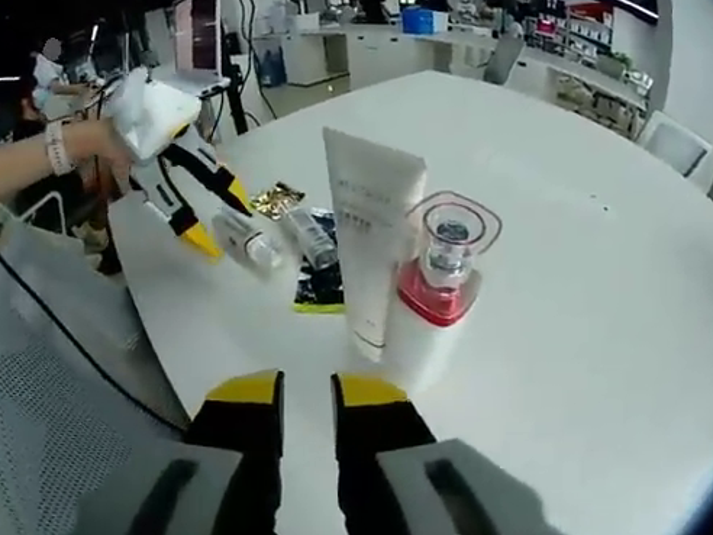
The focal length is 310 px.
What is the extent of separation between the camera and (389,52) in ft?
7.538

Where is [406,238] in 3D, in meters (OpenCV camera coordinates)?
(0.024, -0.014, 0.147)

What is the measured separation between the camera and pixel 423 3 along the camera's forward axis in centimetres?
389.8

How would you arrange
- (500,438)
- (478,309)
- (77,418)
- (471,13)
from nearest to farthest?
(77,418) → (500,438) → (478,309) → (471,13)

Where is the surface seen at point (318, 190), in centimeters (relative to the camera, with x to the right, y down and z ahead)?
(-5.5, -11.2, 43.4)

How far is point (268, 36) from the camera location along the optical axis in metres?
2.994

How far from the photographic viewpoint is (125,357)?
233 millimetres

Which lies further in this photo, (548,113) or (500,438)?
(548,113)

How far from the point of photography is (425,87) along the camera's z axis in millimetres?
800

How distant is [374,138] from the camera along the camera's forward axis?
21.64 inches

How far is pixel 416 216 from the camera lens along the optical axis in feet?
0.450

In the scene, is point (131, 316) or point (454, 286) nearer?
point (454, 286)

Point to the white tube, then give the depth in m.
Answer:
[374, 260], 0.169 m

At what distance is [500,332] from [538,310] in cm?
5.6

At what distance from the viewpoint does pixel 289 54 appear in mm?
3048

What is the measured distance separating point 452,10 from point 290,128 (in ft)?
18.749

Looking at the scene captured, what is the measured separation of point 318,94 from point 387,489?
11.754 feet

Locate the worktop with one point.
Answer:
(603, 296)

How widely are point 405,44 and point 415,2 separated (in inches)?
132.95
